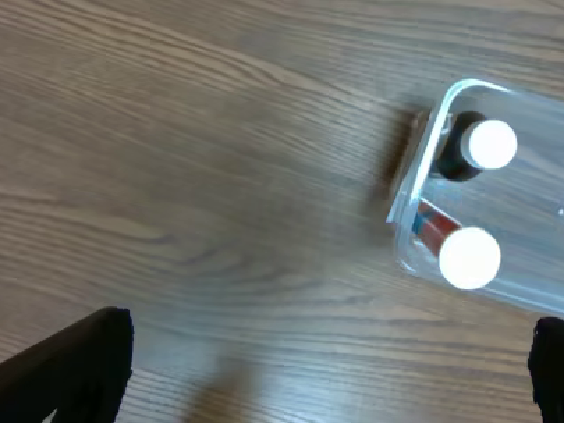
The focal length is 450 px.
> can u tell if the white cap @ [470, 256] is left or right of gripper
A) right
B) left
A
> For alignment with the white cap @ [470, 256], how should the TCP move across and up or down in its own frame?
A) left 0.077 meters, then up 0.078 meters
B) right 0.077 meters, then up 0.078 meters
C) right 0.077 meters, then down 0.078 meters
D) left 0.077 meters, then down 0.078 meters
C
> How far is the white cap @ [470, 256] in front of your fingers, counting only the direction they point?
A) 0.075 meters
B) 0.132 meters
B
